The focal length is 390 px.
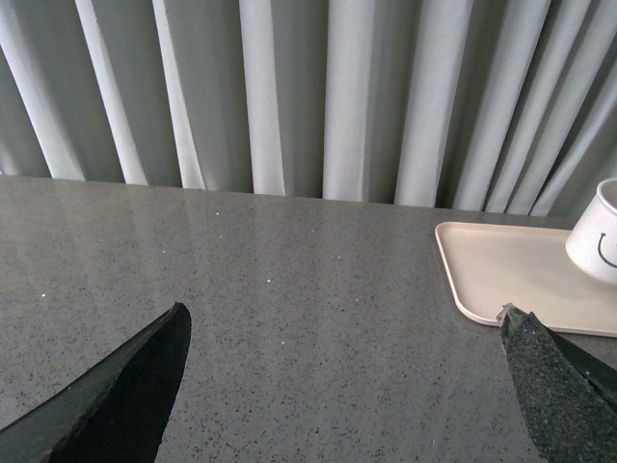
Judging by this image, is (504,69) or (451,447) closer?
(451,447)

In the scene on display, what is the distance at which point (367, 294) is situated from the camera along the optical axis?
47.5 centimetres

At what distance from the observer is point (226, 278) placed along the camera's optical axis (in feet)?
1.635

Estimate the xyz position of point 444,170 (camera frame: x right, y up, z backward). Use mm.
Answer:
(243, 119, -679)

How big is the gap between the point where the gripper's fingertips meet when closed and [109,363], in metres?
0.055

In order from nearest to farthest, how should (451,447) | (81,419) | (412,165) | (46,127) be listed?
(81,419) → (451,447) → (412,165) → (46,127)

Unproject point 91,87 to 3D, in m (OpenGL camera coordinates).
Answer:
(-0.380, 0.263, -0.669)

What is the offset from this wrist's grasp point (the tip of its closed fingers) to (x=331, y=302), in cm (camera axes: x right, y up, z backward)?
(1.9, -5.6, -35.9)

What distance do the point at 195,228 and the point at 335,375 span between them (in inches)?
13.66

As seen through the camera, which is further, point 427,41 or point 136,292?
point 427,41

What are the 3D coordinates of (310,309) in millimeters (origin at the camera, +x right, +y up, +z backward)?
(4, -84, -450)

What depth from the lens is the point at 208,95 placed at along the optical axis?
0.622m

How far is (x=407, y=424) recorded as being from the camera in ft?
1.079

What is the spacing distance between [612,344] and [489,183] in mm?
322

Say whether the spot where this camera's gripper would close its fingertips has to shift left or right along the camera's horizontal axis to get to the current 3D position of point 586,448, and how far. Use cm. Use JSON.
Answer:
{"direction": "right", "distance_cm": 4.4}

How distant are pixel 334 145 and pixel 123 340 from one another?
0.428 metres

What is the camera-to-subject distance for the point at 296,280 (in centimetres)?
49.7

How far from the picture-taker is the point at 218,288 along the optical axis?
1.570ft

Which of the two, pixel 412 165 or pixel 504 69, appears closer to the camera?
pixel 504 69

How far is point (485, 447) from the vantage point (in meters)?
0.314

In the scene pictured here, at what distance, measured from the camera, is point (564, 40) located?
0.503m

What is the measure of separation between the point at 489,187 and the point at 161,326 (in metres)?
0.684

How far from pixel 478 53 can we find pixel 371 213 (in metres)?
0.288

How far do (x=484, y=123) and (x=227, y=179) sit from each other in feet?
1.485

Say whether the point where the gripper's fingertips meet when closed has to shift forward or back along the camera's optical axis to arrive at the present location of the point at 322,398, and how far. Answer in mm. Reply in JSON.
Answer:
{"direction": "forward", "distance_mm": 247}

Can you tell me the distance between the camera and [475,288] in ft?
1.598

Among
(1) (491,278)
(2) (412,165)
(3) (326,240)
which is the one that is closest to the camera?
(1) (491,278)
